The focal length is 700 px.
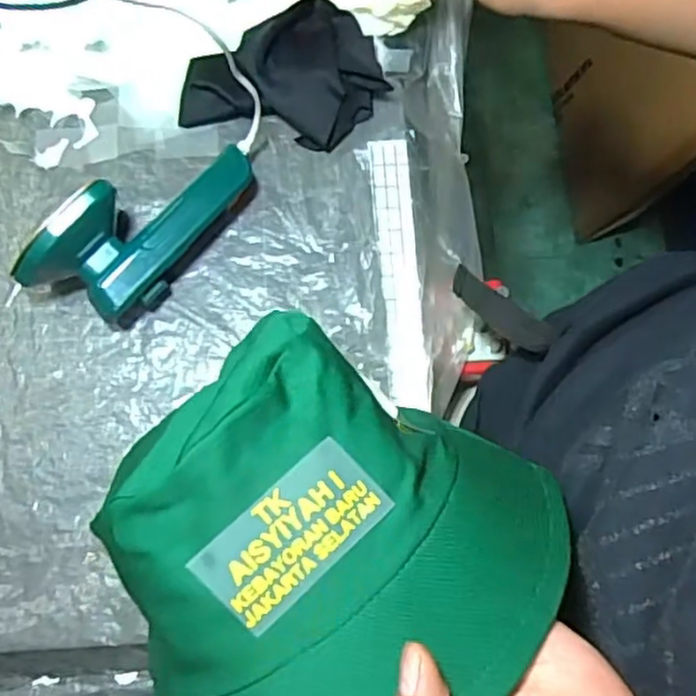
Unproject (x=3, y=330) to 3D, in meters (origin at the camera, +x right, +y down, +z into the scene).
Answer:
(-0.272, -0.014, 0.545)

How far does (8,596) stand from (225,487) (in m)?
0.334

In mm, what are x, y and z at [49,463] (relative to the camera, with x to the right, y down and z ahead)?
(-224, 87, 519)

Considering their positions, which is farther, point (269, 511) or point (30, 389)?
point (30, 389)

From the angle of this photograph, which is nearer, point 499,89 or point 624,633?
point 624,633

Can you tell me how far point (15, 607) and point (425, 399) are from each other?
33.1 cm

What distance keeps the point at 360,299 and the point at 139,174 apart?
0.216 meters

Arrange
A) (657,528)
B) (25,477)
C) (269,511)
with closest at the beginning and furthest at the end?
1. (269,511)
2. (657,528)
3. (25,477)

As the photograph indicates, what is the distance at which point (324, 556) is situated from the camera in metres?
0.254

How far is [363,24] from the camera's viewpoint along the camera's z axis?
61.9cm

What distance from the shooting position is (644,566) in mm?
294

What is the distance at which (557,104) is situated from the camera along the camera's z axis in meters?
1.532

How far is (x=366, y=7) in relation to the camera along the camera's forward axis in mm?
609

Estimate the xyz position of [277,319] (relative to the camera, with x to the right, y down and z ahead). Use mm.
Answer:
(-30, -12, 298)

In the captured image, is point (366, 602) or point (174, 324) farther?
point (174, 324)

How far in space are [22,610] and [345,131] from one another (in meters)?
0.441

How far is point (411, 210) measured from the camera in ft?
1.867

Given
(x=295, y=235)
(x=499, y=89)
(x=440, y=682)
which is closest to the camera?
(x=440, y=682)

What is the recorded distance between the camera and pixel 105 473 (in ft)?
1.703

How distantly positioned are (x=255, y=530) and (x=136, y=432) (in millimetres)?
302

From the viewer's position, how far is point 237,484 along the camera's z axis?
0.839ft

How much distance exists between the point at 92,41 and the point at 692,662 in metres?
0.610

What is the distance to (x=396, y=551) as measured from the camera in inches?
10.28
